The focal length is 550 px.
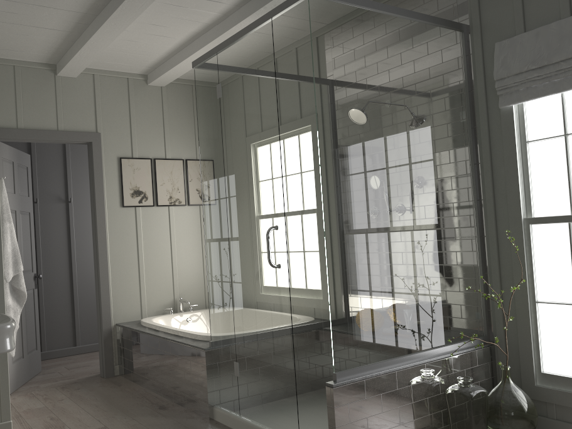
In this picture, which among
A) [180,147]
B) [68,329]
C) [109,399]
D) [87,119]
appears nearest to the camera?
[109,399]

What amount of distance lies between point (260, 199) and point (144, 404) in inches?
75.7

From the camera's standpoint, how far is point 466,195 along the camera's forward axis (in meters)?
3.34

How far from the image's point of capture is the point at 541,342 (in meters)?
3.12

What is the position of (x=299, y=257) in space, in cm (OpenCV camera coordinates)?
(7, 22, 283)

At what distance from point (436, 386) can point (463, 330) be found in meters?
0.41

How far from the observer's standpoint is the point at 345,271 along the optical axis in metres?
2.73

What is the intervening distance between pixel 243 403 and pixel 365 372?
0.93 m

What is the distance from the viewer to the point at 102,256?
15.9 feet

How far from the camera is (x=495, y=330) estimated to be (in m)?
3.32

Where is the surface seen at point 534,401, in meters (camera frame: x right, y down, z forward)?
(1.36, 1.03, 3.14)

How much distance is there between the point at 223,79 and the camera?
3.37m

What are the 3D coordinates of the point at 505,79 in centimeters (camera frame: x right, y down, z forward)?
(121, -74, 316)

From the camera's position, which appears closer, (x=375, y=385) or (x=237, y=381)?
(x=375, y=385)

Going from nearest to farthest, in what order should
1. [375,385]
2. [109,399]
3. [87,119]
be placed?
[375,385] → [109,399] → [87,119]

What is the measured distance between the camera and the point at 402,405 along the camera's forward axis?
284cm

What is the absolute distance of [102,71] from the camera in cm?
498

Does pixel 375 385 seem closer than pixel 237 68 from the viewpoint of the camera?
Yes

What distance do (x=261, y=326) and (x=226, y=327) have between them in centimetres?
39

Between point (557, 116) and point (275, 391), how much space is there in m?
2.11

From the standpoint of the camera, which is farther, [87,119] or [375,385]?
[87,119]

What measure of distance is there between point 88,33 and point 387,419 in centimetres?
329

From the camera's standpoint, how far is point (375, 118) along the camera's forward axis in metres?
2.93
